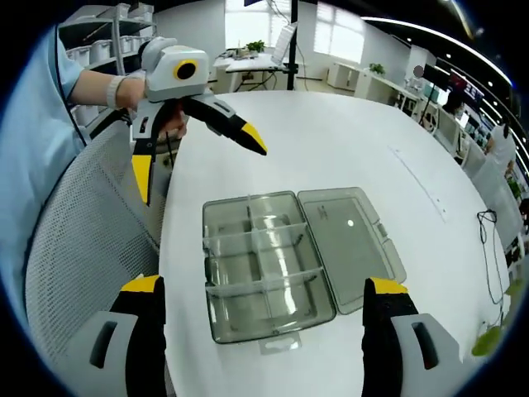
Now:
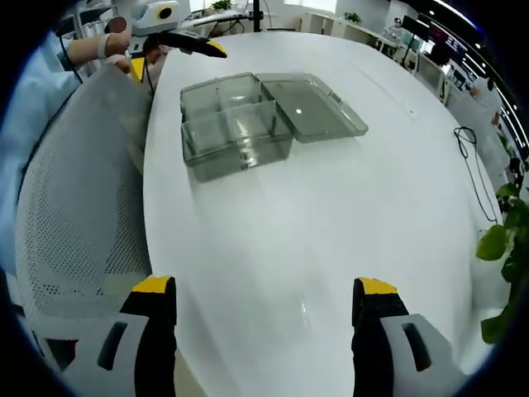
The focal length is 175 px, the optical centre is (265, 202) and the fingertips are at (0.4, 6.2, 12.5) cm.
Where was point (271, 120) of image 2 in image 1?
[309, 273]
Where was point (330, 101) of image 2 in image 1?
[374, 233]
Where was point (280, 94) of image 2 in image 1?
[322, 229]
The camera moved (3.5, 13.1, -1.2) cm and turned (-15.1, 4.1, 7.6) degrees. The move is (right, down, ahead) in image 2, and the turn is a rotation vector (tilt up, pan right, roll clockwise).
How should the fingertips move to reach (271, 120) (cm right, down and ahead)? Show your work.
Same point in image 1: (309, 273)
Lens distortion: too large to triangulate
Depth ≈ 20.4 cm
Right of the camera ≈ 0.8 cm
Down from the camera ≈ -10.3 cm
Offset = (right, down, depth) - fingertips = (0.8, -10.3, 20.4) - (0.4, 6.2, 12.5) = (0.4, -16.5, 7.9) cm
Would closing now pinch that exact spot? no
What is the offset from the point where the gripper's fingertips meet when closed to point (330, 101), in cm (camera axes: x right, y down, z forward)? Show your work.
Same point in image 1: (374, 233)
Lens distortion: too large to triangulate
Depth ≈ 22.8 cm
Right of the camera ≈ 10.2 cm
Down from the camera ≈ -15.8 cm
Offset = (right, down, depth) - fingertips = (10.2, -15.8, 22.8) - (0.4, 6.2, 12.5) = (9.8, -22.0, 10.3) cm
Would closing now pinch that exact spot? no
